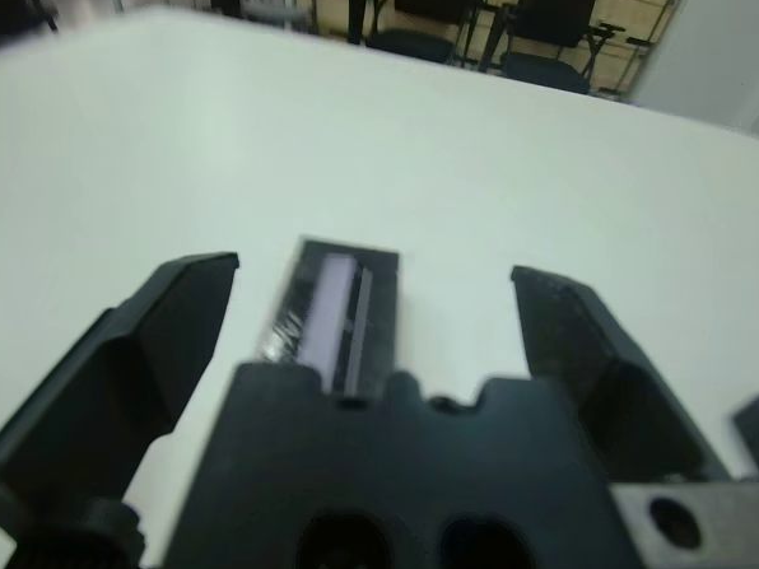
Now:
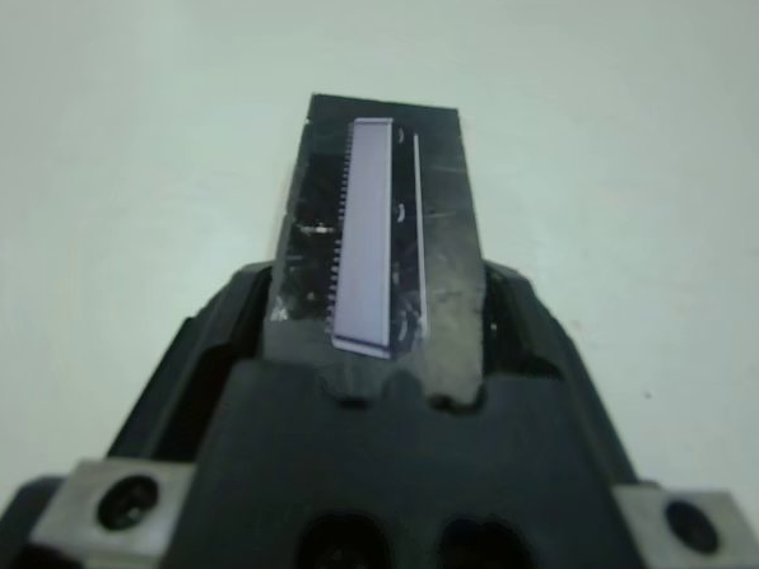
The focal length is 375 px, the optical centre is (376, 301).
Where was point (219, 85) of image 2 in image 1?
[252, 216]
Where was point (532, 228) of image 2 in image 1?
[451, 338]
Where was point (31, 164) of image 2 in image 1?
[112, 259]
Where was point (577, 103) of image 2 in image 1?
[514, 248]
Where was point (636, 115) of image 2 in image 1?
[561, 259]
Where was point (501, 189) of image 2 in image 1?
[435, 307]
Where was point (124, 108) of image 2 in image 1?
[183, 227]
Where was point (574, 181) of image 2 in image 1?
[494, 307]
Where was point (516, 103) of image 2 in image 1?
[465, 245]
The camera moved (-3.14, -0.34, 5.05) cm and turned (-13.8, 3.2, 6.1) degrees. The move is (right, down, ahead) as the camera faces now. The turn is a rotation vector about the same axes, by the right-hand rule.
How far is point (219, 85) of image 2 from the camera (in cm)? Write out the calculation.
In image 1: (252, 216)
Lens distortion: small
With the camera's turn undone = (252, 216) rotated by (13.8, -3.2, -6.1) degrees = (202, 127)
Parallax in y = 127 - 85 = 42 px
Pixels from centre = 127 - 301 = -174 px
Depth = (focal length · move down - pixels from centre · move ahead) / parallax = (375 · (-0.34) - (-174) · 5.05) / 42 = (-127.5 - (-878.7)) / 42 = 751.2 / 42 = 17.9 cm
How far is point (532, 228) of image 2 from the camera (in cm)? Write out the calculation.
In image 1: (451, 338)
Lens distortion: small
With the camera's turn undone = (451, 338) rotated by (13.8, -3.2, -6.1) degrees = (429, 240)
Parallax in x = 429 - 532 = -103 px
Pixels from centre = 429 - 376 = 53 px
Depth = (focal length · move right - pixels from centre · move ahead) / parallax = (375 · (-3.14) - 53 · 5.05) / (-103) = (-1177.5 - 267.65) / (-103) = -1445.15 / (-103) = 14.0 cm
